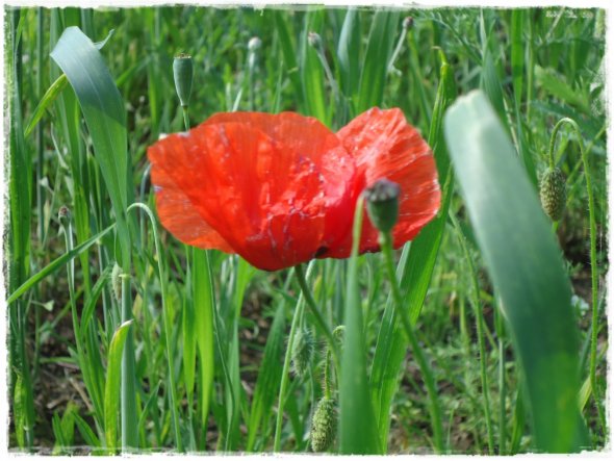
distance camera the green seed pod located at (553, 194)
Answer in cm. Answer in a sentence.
The green seed pod located at (553, 194) has a depth from the camera of 52.2cm.

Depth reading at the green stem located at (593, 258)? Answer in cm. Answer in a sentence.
From the lens, the green stem located at (593, 258) is about 48.6cm away.

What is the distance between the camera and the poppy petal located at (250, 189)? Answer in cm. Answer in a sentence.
The image puts the poppy petal located at (250, 189) at a depth of 42.0cm.

